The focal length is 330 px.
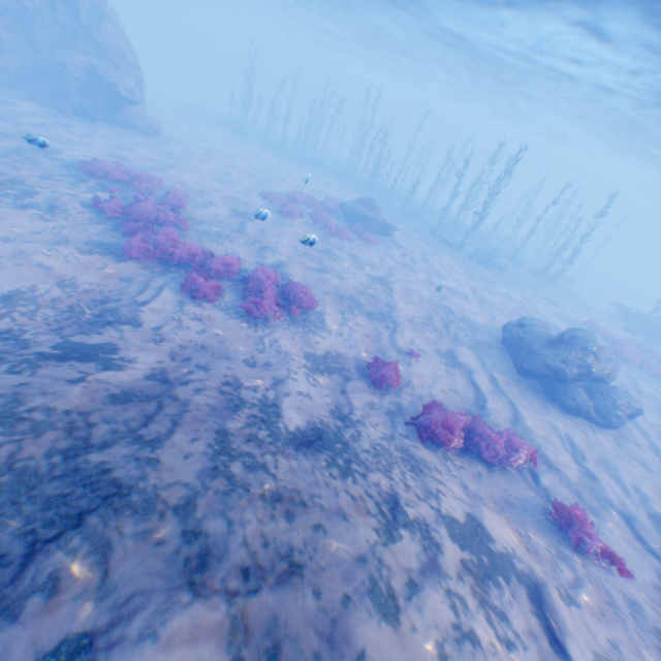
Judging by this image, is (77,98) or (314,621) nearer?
(314,621)

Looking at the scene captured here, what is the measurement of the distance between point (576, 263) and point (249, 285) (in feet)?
170

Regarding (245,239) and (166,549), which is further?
(245,239)

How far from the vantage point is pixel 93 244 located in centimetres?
1011

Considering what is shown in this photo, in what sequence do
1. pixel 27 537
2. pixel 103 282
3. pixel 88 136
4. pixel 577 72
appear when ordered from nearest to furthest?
pixel 27 537 → pixel 103 282 → pixel 88 136 → pixel 577 72

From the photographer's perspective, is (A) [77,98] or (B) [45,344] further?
(A) [77,98]

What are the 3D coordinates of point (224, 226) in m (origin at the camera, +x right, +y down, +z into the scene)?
(-4.68, -4.59, 14.61)

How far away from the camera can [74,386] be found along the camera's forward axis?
4.97m

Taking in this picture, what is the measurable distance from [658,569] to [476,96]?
49.4 m

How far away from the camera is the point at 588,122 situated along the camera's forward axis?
104 feet

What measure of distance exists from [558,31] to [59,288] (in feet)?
82.9

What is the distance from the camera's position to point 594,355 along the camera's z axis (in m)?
12.0

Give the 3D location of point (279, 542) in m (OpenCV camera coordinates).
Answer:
(-0.55, 2.30, 3.58)

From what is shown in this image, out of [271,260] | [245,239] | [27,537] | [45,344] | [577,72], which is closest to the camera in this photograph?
[27,537]

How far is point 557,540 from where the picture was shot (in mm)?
6461

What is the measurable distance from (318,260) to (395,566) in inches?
501

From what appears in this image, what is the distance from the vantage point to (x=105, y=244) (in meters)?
10.3

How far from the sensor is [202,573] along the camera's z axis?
307 cm

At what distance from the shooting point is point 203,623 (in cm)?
279

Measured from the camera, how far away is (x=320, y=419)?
668cm

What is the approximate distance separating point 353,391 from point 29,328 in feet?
23.3

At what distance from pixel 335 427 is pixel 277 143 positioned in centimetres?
4266

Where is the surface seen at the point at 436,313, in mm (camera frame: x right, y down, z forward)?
(4772, -768, 14898)
